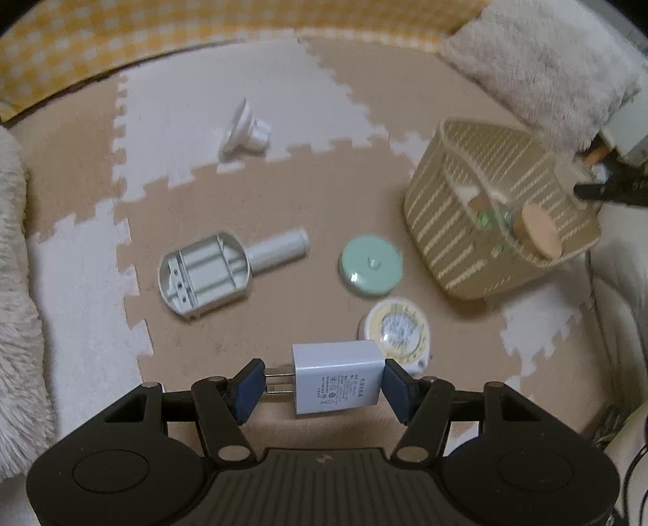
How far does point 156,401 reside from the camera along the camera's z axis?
8.0cm

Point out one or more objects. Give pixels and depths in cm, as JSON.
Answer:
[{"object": "mint round tape measure", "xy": [371, 267], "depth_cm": 22.5}, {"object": "white plug adapter", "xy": [338, 376], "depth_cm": 13.8}, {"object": "yellow-faced tape measure", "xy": [399, 324], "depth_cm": 21.1}, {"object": "cream lattice basket", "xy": [466, 259], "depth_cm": 19.6}, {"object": "white suction knob", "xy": [243, 132], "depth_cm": 22.2}]

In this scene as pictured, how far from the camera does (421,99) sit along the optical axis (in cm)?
36.2

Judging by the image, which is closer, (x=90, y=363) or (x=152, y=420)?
(x=152, y=420)

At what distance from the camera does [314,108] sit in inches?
11.80

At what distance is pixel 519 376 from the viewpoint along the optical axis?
0.23 m

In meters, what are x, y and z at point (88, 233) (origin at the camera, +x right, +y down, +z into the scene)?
(-0.201, -0.052, 0.197)

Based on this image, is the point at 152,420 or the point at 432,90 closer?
the point at 152,420

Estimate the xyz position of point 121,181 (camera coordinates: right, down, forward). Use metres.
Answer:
(-0.187, -0.105, 0.220)

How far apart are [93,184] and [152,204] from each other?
0.08 metres

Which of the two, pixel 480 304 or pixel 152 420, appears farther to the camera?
pixel 480 304

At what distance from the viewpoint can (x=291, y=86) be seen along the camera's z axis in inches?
12.21

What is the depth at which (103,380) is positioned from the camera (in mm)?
165

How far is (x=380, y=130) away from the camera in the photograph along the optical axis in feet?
1.01

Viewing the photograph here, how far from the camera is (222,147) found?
9.15 inches

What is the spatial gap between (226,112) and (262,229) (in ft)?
0.53

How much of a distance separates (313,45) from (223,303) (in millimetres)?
449

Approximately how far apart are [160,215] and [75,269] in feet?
0.29
